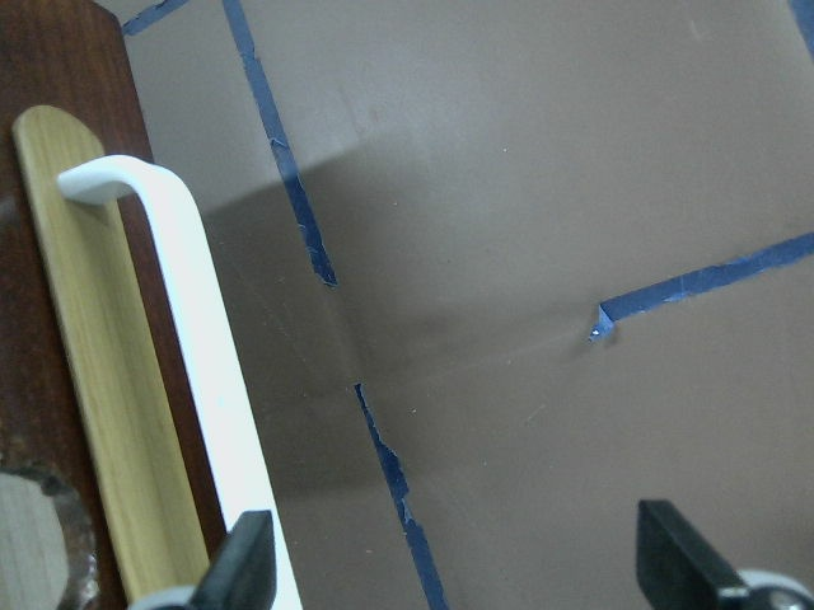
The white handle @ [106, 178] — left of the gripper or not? yes
